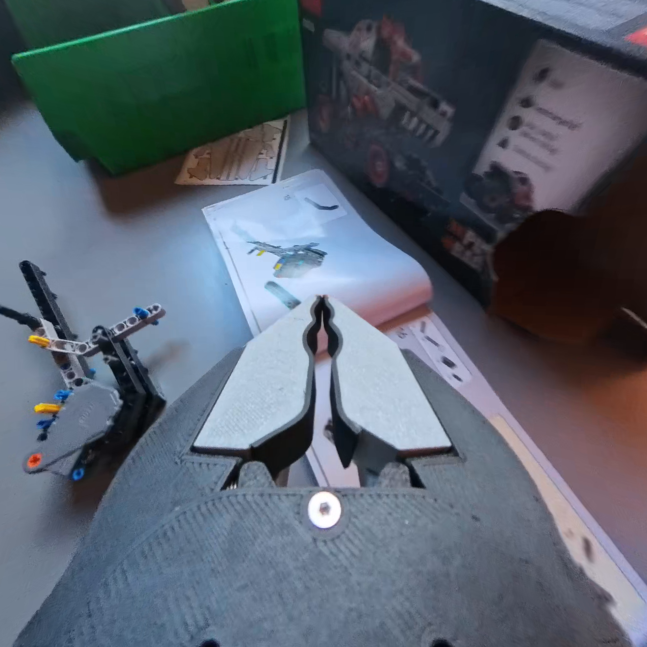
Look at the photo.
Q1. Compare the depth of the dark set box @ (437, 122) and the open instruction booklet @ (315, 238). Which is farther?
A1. open instruction booklet

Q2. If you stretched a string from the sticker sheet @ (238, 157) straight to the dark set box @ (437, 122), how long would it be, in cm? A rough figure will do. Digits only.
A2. 22

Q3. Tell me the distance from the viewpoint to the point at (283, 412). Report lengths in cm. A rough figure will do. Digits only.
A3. 7

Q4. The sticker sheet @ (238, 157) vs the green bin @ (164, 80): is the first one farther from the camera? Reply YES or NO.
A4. YES

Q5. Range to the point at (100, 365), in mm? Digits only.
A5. 199

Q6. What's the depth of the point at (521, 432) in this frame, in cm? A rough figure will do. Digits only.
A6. 17

